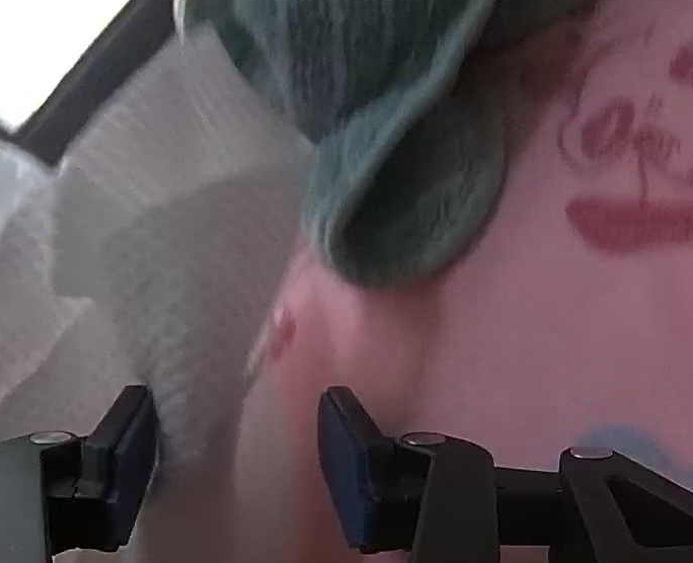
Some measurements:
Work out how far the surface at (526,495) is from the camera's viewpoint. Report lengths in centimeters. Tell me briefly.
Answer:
From the lens, the surface at (526,495) is about 8.8 cm away.
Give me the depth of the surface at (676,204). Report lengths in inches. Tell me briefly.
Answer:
From the lens, the surface at (676,204) is about 5.2 in away.
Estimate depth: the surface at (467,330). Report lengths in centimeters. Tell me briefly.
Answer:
The surface at (467,330) lies at roughly 15.4 cm from the camera.
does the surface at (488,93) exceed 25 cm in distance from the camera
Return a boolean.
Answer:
False
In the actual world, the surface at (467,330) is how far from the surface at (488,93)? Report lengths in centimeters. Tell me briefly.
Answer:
The distance of the surface at (467,330) from the surface at (488,93) is about 6.1 cm.
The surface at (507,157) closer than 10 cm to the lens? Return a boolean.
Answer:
False
